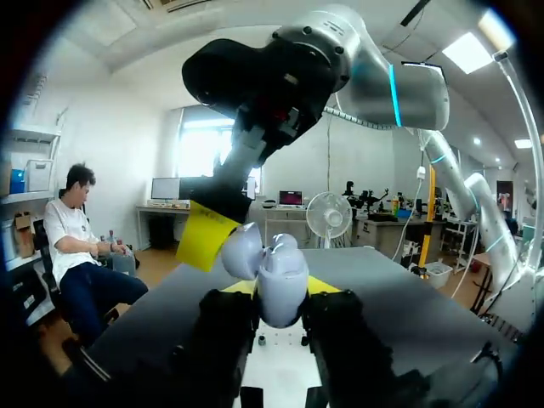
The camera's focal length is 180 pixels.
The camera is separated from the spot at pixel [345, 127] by 2.79 metres.
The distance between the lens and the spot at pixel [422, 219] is 1.58 metres.
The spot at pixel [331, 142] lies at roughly 2.82 metres from the camera.
